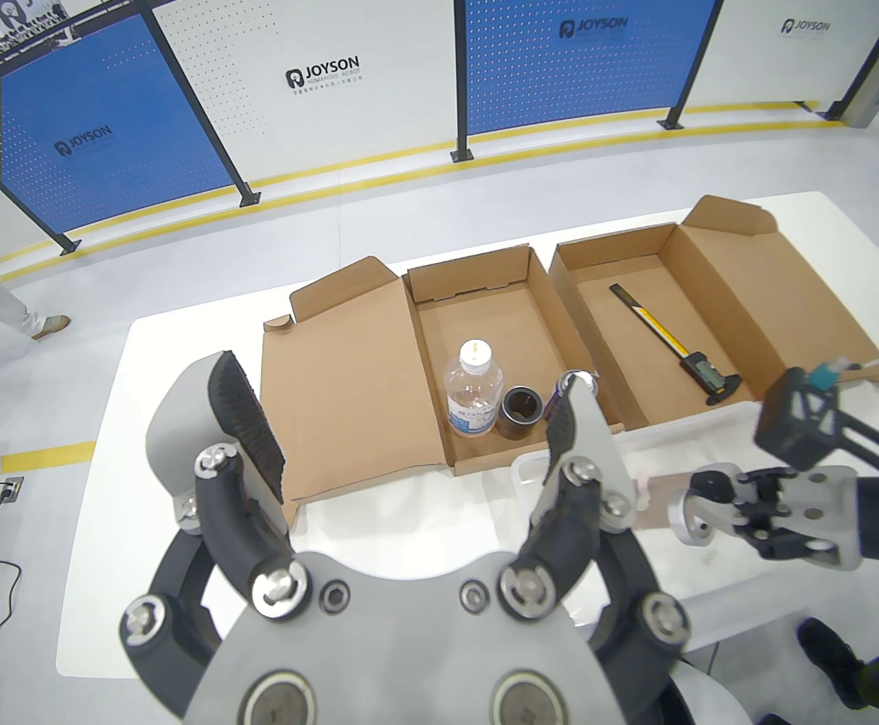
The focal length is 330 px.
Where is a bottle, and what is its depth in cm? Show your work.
Location: (474, 378)
Edges: (446, 391), (502, 384)
Size in pixels = sqrt((502 - 446)**2 + (391 - 384)**2) = 56 px
Physical size ~ 6.1 cm
Distance = focal length * physical size / size in pixels = 330 * 6.1 / 56 = 35.9 cm
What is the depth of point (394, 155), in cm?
219.7
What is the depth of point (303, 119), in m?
1.904
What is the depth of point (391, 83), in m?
1.812
